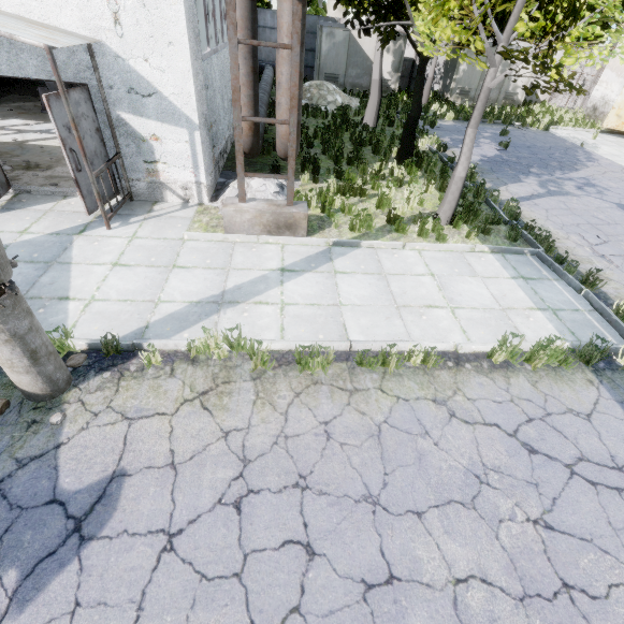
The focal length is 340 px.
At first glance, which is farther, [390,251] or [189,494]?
[390,251]

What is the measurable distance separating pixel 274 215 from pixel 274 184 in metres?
1.83

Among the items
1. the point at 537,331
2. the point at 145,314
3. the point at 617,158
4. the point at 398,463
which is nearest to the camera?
the point at 398,463

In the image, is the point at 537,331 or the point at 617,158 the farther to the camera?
the point at 617,158

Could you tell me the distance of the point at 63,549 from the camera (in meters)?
3.05

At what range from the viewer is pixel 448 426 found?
13.9ft

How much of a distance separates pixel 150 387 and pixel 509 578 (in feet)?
14.2

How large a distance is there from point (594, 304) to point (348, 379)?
5.32 metres

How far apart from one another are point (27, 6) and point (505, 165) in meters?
14.4

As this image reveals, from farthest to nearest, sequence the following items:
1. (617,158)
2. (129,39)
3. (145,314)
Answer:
(617,158) > (129,39) > (145,314)

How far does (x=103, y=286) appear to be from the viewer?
5821mm

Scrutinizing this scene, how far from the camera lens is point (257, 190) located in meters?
8.44

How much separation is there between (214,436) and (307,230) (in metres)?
5.25

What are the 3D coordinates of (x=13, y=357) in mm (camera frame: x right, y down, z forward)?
(-3063, 465, 3622)

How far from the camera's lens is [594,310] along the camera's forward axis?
637 cm

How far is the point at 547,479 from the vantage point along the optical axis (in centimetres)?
381

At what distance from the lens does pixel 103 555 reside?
3028mm

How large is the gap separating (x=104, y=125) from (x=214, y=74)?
330 cm

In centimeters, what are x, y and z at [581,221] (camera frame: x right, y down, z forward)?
(772, -258, 963)

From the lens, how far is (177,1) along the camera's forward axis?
615cm

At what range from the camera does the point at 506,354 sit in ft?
16.7

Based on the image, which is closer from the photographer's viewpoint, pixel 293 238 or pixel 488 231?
pixel 293 238

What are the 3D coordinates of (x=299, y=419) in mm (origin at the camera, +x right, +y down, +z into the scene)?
(-153, 1308, 4176)
